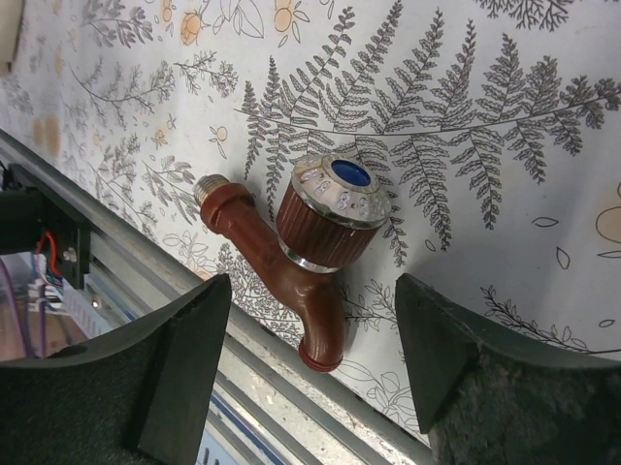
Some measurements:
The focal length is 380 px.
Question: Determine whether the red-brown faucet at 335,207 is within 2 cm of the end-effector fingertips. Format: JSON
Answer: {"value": false}

